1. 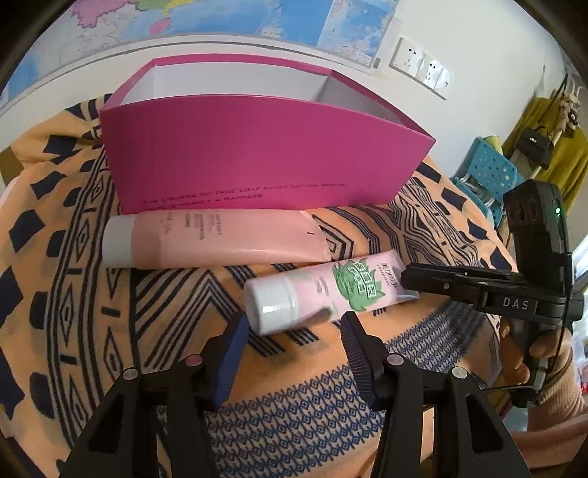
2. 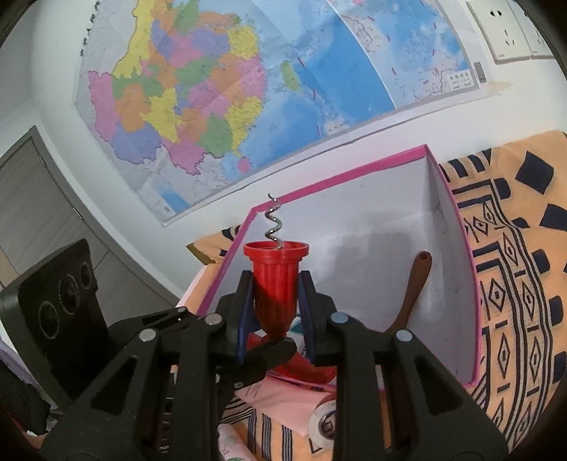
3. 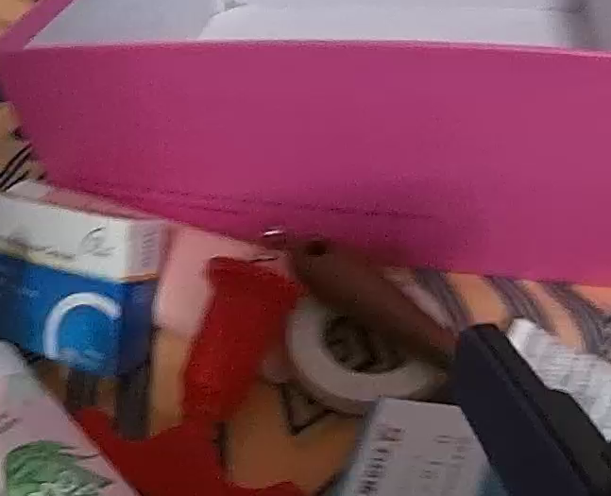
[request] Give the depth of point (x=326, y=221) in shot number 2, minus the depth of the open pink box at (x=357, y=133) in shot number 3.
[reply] 141 millimeters
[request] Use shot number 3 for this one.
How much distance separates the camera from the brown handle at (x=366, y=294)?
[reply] 203 millimeters
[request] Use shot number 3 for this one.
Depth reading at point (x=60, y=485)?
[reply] 162 millimeters
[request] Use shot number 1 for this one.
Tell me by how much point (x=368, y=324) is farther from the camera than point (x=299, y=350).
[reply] 23 millimeters
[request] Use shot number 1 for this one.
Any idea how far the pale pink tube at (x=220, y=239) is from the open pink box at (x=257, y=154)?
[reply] 61 millimeters
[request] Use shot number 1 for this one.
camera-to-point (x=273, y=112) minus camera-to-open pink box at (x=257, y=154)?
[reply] -24 millimeters
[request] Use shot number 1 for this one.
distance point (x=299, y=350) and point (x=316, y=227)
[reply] 106 millimeters
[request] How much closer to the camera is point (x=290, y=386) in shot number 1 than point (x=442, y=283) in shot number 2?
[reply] 61 millimeters
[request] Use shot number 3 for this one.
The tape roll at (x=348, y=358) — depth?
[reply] 217 millimeters
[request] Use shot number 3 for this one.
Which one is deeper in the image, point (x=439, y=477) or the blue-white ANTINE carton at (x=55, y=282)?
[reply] the blue-white ANTINE carton at (x=55, y=282)
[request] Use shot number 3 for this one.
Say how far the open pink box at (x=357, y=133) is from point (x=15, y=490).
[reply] 165 millimeters
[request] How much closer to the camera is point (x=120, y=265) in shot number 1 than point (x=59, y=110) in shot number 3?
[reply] 114 millimeters
